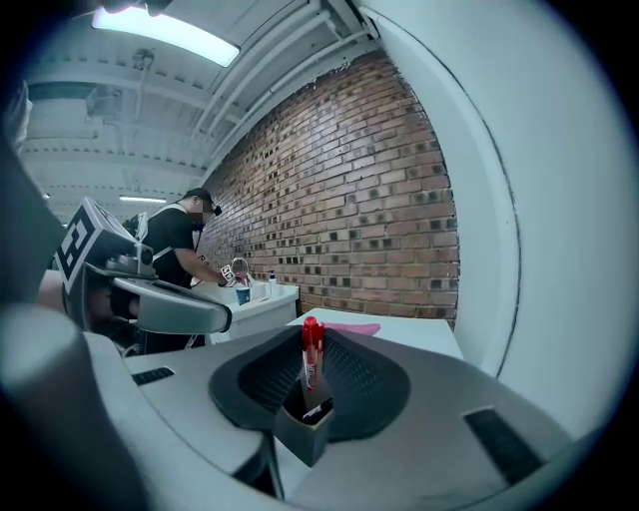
### The spot at [210, 140] — depth?
Approx. 156.0 centimeters

### Distance from camera: which is greater, the spot at [278, 142] or the red pen at [313, 351]?
The spot at [278, 142]

### Give me the depth of the spot at [401, 210].
Approx. 60.6 centimeters

### What is the depth value of the spot at [402, 229]?
Approx. 60.8 centimeters

